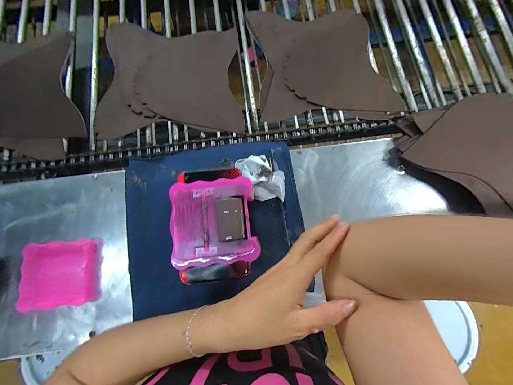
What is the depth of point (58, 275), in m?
0.361
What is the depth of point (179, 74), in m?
0.476
